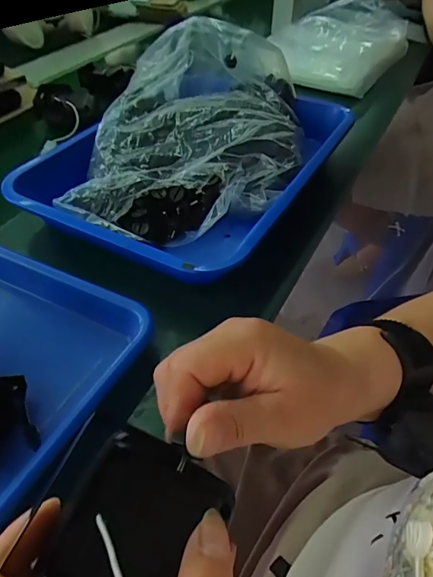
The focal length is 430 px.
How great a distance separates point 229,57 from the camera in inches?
21.59

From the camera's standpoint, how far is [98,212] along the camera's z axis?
41.4 centimetres

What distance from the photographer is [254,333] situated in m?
0.202

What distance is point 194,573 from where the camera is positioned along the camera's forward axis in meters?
0.152

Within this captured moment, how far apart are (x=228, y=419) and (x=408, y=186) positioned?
868 millimetres

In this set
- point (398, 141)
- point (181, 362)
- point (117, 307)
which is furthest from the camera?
point (398, 141)

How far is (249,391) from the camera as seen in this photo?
0.205m

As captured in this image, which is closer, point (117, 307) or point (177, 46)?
point (117, 307)

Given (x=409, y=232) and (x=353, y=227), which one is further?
(x=353, y=227)

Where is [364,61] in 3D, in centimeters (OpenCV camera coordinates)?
(24.1, -37.2, 69.6)

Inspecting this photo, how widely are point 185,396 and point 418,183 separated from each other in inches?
34.31

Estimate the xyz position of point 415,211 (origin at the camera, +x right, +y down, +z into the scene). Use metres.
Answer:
(0.452, -0.174, 0.964)

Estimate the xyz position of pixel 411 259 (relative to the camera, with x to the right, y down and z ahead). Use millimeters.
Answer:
(474, -70, 1037)

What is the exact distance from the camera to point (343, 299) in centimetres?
124.6

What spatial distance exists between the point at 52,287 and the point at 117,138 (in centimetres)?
21.0

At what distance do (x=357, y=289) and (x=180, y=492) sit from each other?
3.686 feet

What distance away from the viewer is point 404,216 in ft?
3.339

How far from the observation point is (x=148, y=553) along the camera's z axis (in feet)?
0.533

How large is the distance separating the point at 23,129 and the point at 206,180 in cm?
36.5

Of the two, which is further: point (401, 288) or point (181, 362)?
point (401, 288)

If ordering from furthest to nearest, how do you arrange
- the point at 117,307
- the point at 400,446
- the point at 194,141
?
the point at 194,141 → the point at 117,307 → the point at 400,446

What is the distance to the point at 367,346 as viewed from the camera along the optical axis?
0.260m

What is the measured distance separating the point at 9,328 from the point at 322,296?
1.015 meters
